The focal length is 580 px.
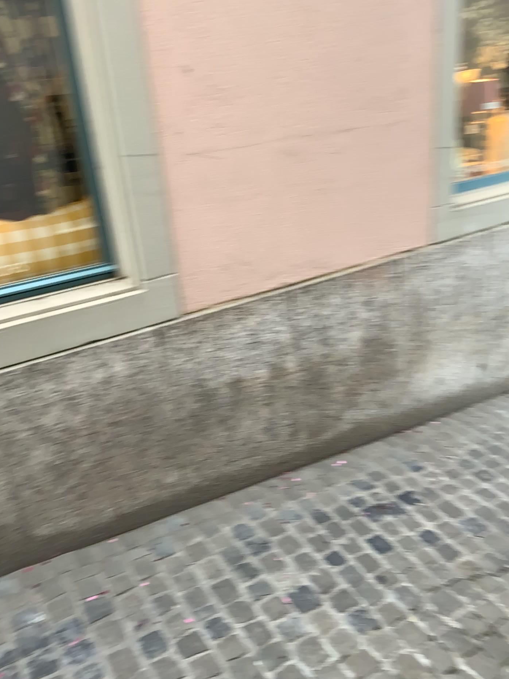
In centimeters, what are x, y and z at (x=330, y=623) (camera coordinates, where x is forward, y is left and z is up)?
(193, -25, -93)

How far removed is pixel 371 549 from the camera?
2247 millimetres

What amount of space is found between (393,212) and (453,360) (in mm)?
930

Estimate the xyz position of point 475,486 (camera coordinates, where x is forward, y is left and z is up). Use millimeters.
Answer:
(2628, -989, -658)

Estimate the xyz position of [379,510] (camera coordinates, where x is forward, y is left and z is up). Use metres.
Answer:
(2.46, -0.53, -0.72)

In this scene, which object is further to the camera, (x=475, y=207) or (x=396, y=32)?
(x=475, y=207)

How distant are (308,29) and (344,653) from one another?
2.13 meters

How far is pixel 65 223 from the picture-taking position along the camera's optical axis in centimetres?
214

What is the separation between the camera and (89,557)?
7.21ft

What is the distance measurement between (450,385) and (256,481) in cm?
122

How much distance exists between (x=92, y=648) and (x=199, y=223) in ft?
4.79

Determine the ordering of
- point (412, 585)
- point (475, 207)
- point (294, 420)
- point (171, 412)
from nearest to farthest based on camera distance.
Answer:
point (412, 585) → point (171, 412) → point (294, 420) → point (475, 207)

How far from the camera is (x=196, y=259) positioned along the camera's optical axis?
219cm

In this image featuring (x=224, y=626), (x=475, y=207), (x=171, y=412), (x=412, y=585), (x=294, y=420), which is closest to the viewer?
(x=224, y=626)

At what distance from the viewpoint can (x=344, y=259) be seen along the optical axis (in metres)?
2.55

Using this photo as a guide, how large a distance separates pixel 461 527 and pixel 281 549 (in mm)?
747

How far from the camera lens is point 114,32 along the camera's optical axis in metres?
1.84

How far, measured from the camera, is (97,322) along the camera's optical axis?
206 centimetres

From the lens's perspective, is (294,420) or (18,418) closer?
(18,418)

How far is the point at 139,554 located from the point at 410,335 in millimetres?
1598

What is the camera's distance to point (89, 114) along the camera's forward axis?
2104 mm

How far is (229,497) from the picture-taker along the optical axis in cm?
254

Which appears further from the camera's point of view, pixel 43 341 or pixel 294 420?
pixel 294 420
